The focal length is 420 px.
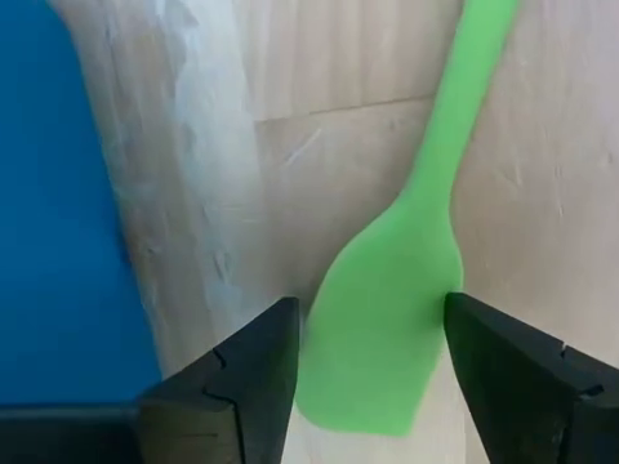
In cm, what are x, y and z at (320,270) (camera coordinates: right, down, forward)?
(0.3, 1.0, 11.0)

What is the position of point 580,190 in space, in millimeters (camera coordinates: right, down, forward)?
(68, -10, 100)

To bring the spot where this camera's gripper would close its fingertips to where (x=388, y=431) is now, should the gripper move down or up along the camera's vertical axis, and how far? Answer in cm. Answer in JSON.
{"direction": "down", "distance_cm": 3.6}

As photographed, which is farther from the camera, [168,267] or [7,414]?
[168,267]

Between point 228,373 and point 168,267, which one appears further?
point 168,267

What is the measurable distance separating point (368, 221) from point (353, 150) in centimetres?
1.8

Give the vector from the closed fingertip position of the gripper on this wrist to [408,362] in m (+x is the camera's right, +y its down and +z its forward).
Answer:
(0.011, 0.015, 0.001)

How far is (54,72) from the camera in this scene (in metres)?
0.099

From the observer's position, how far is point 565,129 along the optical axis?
9.7 cm

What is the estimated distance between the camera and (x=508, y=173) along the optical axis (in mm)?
100

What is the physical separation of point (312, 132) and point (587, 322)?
0.292 feet

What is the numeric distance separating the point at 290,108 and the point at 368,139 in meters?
0.020

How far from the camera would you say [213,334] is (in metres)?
0.116

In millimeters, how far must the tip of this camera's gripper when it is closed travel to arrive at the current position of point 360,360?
14

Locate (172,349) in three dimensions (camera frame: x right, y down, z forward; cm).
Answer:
(-3.8, 3.3, 11.8)

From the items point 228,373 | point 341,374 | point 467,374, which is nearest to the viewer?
point 228,373

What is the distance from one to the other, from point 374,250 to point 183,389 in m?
0.055

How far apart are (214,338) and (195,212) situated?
0.117ft

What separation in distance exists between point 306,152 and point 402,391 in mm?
69

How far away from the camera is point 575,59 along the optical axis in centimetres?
9.3

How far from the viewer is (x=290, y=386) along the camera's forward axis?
9.1 centimetres

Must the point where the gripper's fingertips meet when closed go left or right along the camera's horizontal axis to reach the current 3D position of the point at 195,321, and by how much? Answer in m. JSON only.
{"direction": "left", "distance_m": 0.047}

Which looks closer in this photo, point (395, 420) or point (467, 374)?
point (467, 374)

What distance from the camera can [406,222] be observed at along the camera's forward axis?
0.098m

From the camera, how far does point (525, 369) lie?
6.8 cm

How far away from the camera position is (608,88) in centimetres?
9.4

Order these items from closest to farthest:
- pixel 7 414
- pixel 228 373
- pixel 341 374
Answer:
pixel 7 414, pixel 228 373, pixel 341 374
